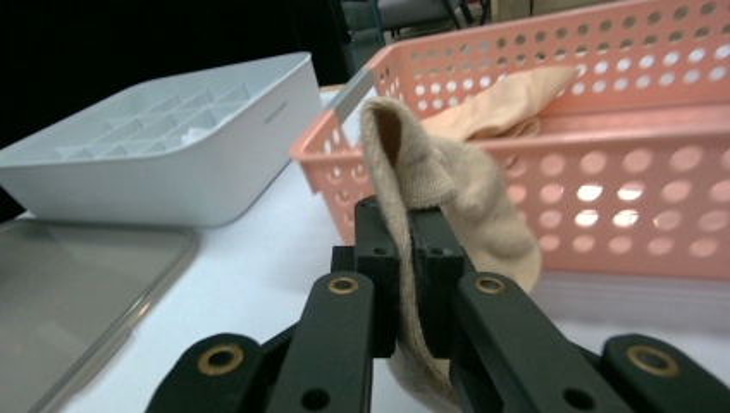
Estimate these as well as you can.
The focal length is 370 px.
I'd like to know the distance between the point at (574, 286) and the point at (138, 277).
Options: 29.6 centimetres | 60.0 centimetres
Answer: 29.6 centimetres
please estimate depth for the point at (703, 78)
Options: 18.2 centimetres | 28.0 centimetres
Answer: 28.0 centimetres
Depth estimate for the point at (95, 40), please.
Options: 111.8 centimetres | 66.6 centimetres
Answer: 111.8 centimetres
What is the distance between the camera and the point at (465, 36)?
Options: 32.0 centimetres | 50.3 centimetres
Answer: 32.0 centimetres
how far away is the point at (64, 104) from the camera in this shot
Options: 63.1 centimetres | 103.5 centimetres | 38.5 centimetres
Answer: 103.5 centimetres
